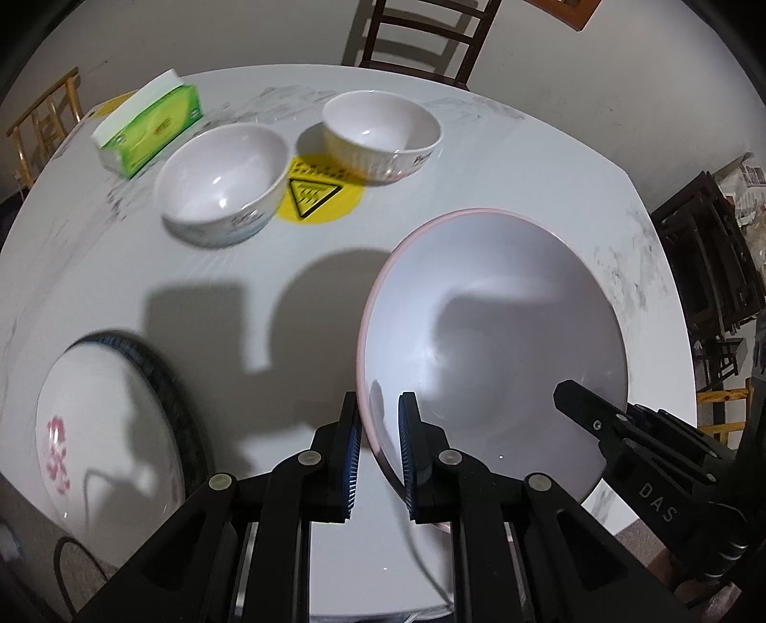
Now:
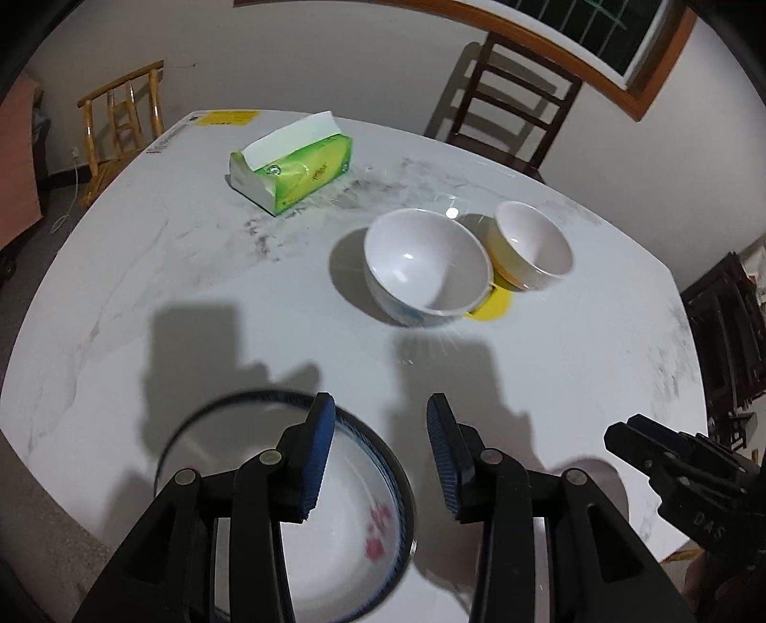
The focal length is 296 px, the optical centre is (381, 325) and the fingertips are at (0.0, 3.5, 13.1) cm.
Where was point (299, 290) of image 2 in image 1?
[134, 240]
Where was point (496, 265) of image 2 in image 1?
[336, 161]
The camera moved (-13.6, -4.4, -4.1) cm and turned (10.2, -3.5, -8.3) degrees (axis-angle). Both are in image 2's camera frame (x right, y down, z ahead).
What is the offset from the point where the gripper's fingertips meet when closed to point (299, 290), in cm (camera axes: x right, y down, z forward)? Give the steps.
Same point in image 1: (134, 240)
Lens distortion: too large to triangulate
Depth ≈ 27.2 cm
Right of the camera ≈ -7.8 cm
Down from the camera ≈ -3.3 cm
From the fingertips = (right, down, depth) - fingertips = (-7.8, -3.3, 27.2) - (0.0, 3.5, 13.1) = (-7.8, -6.8, 14.1) cm
If I closed now, would that point be between the fingertips? no
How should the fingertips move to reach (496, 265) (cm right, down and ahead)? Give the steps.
Same point in image 1: (336, 161)
Lens distortion: too large to triangulate
Depth ≈ 30.8 cm
Right of the camera ≈ 12.8 cm
Down from the camera ≈ -6.7 cm
From the fingertips = (right, down, depth) - fingertips = (12.8, -6.7, 30.8) - (0.0, 3.5, 13.1) = (12.8, -10.2, 17.7) cm
If I closed now, would that point be between the fingertips? no
